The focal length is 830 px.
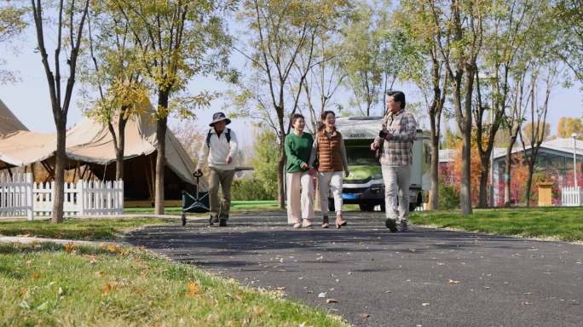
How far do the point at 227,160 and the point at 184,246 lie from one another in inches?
178

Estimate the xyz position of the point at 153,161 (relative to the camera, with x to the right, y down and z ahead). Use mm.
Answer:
(-6174, -96, 37188)

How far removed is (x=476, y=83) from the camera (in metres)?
32.8

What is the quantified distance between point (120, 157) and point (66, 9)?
1070 cm

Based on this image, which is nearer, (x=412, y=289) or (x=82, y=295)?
(x=82, y=295)

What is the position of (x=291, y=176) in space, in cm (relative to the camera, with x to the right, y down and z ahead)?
(-1, 22, 1404)

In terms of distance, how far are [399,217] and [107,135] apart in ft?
86.4

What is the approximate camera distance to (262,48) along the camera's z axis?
31.1 meters

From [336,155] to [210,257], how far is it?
556cm

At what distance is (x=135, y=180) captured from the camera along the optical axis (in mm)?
39594

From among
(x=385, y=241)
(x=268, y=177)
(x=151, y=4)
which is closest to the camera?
(x=385, y=241)

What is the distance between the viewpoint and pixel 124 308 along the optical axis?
4629 millimetres

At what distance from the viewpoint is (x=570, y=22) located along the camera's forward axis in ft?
85.9

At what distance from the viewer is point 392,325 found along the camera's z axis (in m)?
4.68

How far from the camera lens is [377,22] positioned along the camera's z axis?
37281mm

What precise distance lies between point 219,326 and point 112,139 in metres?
31.6

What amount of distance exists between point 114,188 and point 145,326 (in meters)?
19.6

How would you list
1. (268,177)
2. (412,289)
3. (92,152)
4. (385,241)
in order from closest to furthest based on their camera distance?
(412,289) < (385,241) < (92,152) < (268,177)

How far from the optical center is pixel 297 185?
14.0m

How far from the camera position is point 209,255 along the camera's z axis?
896 centimetres

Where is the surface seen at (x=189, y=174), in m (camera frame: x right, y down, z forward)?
(-4.46, 0.50, 36.34)
